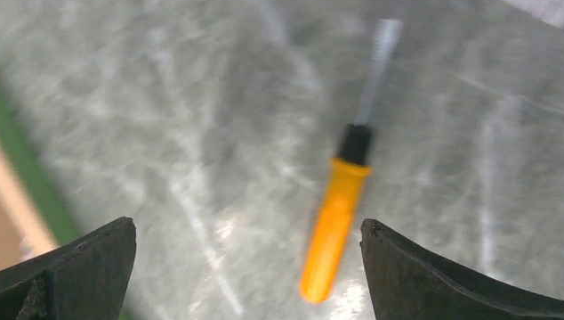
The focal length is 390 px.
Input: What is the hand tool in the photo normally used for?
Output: It is normally used for tightening or loosening screws.
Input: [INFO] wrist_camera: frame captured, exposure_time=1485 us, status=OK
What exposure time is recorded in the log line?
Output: 1485 us
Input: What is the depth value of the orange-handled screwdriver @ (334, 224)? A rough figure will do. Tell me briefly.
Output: About 7 in from the camera.
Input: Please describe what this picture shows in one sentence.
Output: The picture shows a screwdriver with an orange and black handle lying on a grey, marble-patterned surface, with two dark gripper fingers at the bottom edge and part of a green and brown object at the left.
